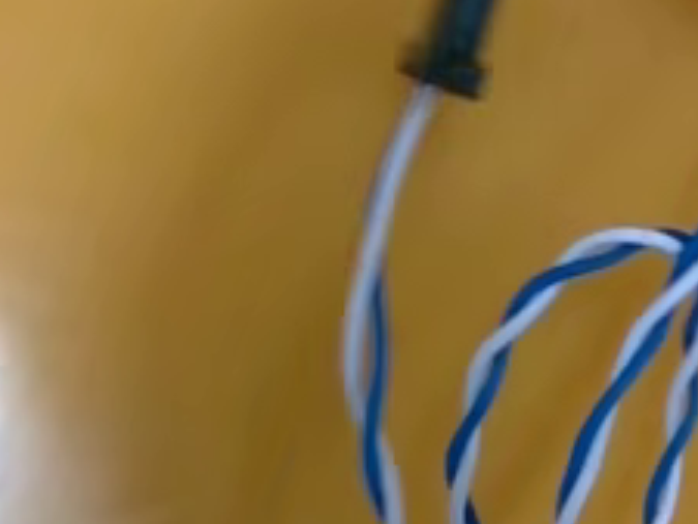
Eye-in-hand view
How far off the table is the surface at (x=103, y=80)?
about 0.000 m
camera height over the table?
about 0.095 m
